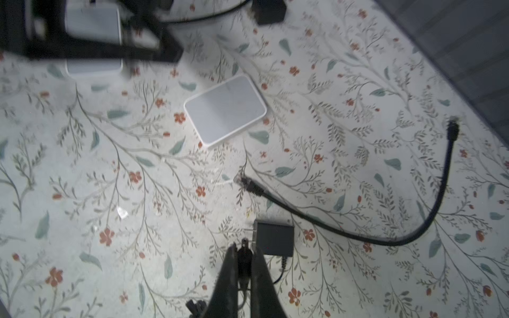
Q1. How broad is the switch at pixel column 224, row 110 in centimeters?
A1. About 7.3 cm.

Q2. Give me a length estimate for the switch at pixel column 224, row 110. Report lengths in centimeters.
A2. About 10.5 cm.

Q3. Is the small black plug at pixel column 244, row 254 or is the switch at pixel column 224, row 110 the farther one from the camera?
A3. The switch.

